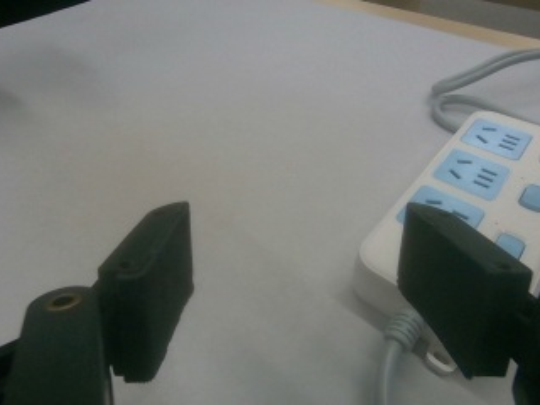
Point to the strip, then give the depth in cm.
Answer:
[490, 191], 19.6 cm

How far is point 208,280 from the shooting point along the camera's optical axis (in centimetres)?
19.7

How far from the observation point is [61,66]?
14.79 inches

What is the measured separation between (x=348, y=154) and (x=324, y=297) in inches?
4.65

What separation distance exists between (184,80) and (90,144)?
0.371 ft

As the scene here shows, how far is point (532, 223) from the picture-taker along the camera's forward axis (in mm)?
181

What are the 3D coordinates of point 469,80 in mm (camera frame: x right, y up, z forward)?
(159, 97, 292)

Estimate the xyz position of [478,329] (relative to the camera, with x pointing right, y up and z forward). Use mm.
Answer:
(40, -25, 71)

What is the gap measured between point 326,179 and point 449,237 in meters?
0.170

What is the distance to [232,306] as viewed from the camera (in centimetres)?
18.6

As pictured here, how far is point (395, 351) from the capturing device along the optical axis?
0.156m

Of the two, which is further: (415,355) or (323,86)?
(323,86)

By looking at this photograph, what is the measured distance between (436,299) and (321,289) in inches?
4.37

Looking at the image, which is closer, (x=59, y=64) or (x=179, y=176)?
(x=179, y=176)

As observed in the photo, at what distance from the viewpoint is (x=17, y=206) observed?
0.784ft

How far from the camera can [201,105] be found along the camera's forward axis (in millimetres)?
317

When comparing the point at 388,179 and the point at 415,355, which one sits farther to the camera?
the point at 388,179

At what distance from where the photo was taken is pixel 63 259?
209mm
